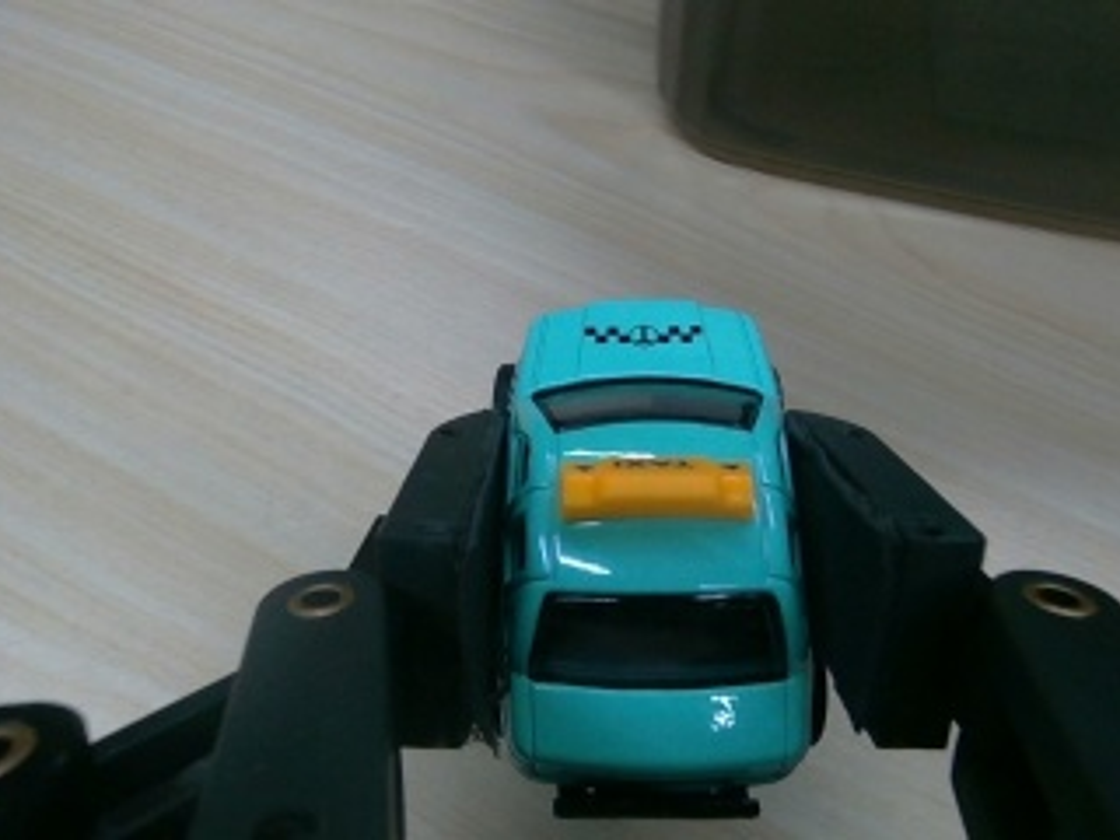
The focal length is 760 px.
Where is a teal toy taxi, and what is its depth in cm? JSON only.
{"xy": [659, 670], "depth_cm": 7.6}
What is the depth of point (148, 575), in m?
0.143
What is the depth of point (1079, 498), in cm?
15.7
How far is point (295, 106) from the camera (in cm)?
20.9
